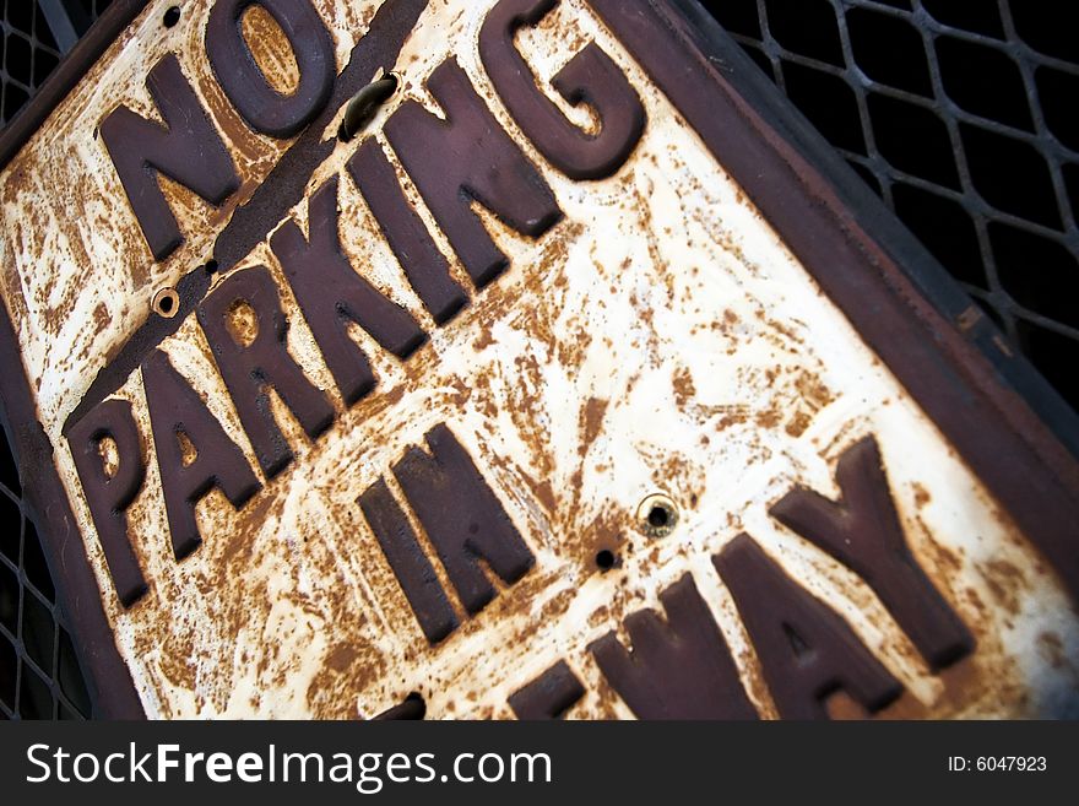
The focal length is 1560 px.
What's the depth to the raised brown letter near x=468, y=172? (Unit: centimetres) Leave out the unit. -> 50.7
